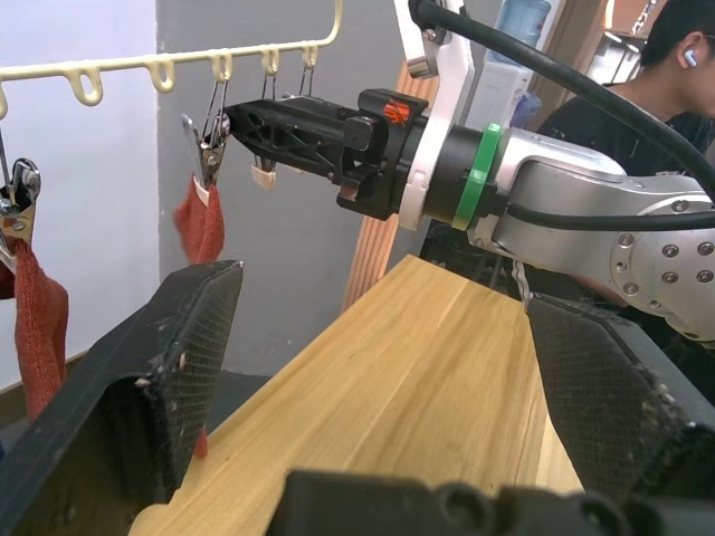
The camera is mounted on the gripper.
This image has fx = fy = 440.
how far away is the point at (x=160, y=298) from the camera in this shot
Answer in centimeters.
7.5

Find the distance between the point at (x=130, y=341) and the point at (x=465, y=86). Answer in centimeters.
16.8

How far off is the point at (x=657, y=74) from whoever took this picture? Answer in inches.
33.4

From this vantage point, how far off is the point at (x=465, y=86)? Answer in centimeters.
18.5

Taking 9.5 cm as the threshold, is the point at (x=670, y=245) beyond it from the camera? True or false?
true

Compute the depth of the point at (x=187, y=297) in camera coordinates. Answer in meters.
0.076

